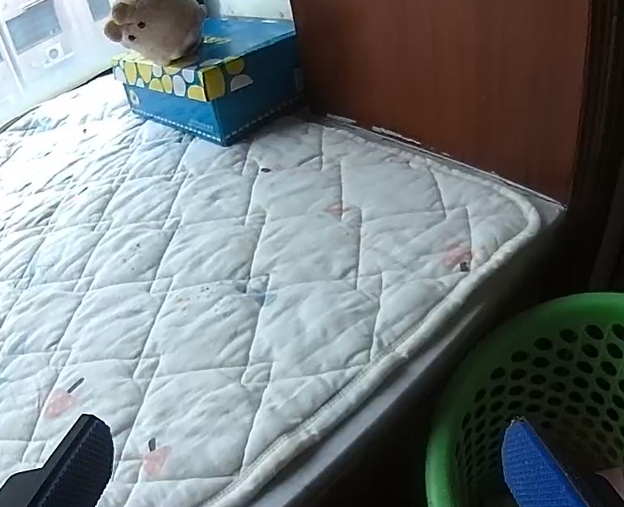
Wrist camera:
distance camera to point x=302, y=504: 9.3 in.
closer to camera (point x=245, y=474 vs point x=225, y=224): Point x=245, y=474.
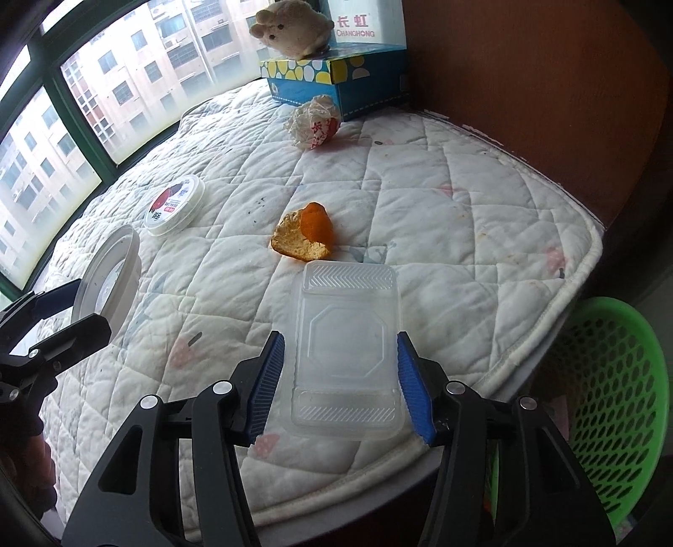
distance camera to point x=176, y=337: 6.8 in.
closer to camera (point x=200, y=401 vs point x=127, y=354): Point x=200, y=401.
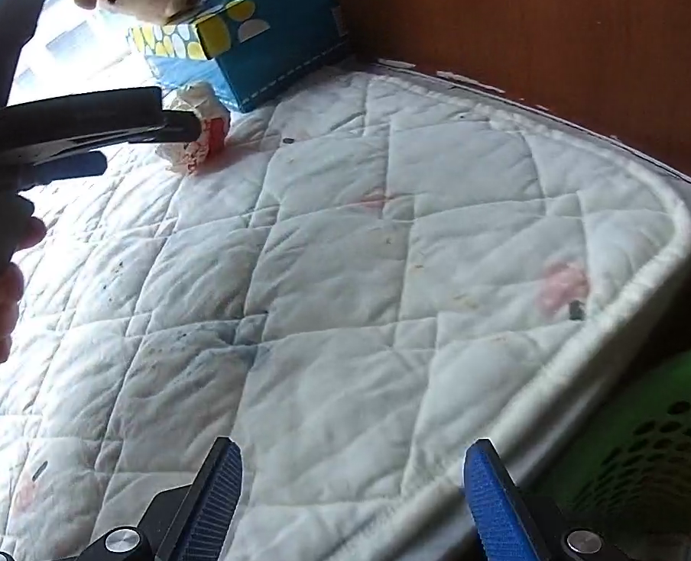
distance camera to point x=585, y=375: 6.0 in.
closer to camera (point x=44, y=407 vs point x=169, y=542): Point x=169, y=542.
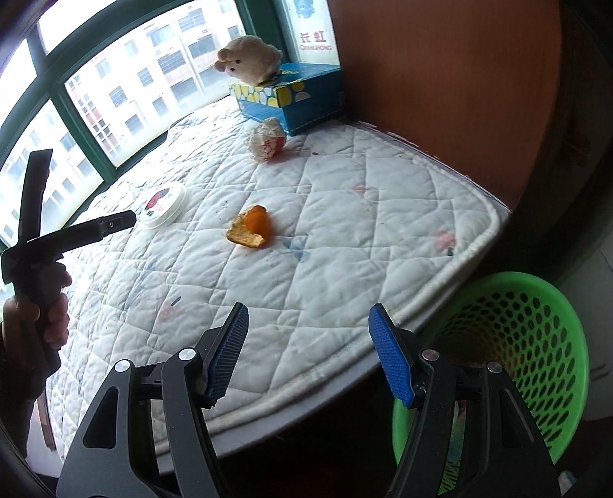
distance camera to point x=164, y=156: 18.8 in.
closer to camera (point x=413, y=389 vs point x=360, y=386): Point x=413, y=389.
